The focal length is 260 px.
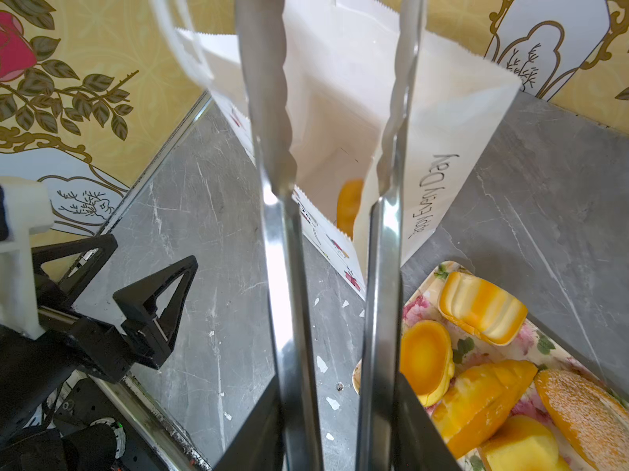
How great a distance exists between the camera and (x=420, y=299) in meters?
0.365

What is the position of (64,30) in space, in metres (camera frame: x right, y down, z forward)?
(-0.355, -0.273, 0.407)

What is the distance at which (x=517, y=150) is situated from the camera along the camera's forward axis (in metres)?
0.384

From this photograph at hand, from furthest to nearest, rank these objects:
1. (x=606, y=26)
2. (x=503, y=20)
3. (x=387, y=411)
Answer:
(x=503, y=20) > (x=606, y=26) > (x=387, y=411)

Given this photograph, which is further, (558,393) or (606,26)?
(606,26)

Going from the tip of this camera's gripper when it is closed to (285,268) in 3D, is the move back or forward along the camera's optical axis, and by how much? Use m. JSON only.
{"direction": "back", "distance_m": 0.023}

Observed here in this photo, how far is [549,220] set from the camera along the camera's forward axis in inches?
13.80

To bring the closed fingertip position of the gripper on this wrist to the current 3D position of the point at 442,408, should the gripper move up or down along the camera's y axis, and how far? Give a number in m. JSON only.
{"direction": "down", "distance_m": 0.123}

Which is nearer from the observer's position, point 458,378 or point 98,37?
point 458,378

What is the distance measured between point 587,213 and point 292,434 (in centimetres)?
47.7

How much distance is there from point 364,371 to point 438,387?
0.266 metres

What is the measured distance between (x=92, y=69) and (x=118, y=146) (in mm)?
124

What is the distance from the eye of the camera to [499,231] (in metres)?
0.361

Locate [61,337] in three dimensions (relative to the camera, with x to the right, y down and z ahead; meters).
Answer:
(-0.165, 0.063, 0.187)

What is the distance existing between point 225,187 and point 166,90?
0.249 metres

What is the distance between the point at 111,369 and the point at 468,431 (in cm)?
32.5

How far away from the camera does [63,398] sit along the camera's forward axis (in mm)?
448

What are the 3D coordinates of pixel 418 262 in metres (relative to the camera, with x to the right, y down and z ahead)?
(0.154, 0.037, 0.378)

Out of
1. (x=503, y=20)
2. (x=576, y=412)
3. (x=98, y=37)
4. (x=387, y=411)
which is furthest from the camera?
(x=98, y=37)

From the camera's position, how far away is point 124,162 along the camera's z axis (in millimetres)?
556

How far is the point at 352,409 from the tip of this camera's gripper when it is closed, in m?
0.313

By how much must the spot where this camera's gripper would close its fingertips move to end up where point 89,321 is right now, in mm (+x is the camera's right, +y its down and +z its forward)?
(-158, 3, 95)

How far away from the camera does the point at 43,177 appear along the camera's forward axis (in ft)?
1.532

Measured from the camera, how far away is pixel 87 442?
36.5 centimetres

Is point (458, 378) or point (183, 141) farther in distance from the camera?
point (183, 141)

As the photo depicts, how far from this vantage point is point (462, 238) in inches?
14.61

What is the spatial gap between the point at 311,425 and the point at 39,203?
201 millimetres
